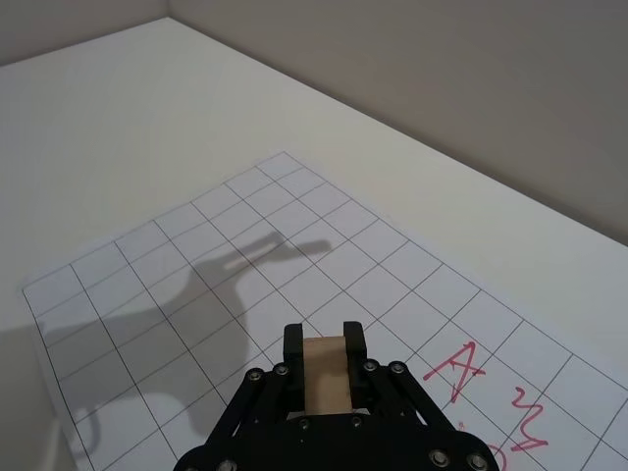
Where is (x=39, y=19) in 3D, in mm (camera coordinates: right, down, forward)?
(-359, -282, 497)

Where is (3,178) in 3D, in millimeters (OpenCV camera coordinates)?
(-284, -52, 347)

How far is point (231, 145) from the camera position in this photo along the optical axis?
36.1cm

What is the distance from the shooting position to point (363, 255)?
25.7cm

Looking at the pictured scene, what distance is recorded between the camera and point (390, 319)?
22.9 centimetres

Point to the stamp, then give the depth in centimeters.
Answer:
(329,381), 14.8 centimeters

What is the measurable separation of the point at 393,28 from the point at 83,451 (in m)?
0.360

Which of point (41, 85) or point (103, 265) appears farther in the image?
point (41, 85)

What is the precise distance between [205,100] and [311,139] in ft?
0.489

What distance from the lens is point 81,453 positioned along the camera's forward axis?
0.198m

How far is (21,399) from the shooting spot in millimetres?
218

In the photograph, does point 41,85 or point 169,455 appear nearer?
point 169,455

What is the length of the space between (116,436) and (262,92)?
341mm

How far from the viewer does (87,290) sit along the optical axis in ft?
0.848

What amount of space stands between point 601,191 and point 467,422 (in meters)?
0.193

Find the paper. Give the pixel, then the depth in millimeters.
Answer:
[197,276], 261 millimeters

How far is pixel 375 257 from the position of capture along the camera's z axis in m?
0.255

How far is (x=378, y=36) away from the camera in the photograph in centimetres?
33.2

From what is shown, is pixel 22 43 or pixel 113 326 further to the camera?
pixel 22 43
